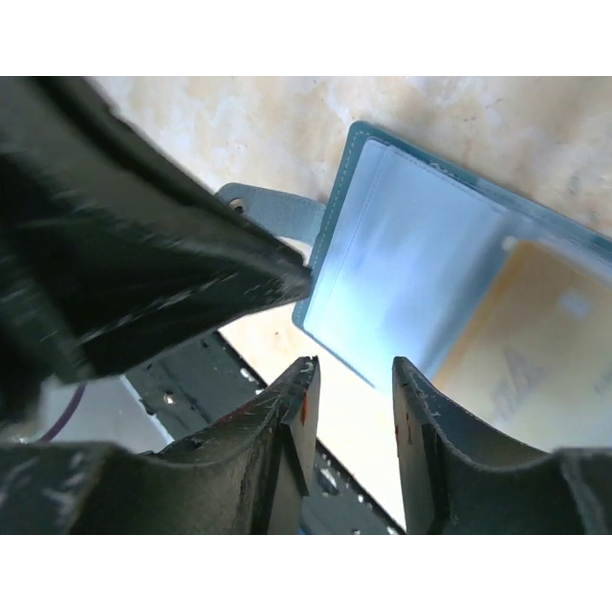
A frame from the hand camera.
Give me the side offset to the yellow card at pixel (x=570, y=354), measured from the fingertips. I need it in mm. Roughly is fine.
right by 78
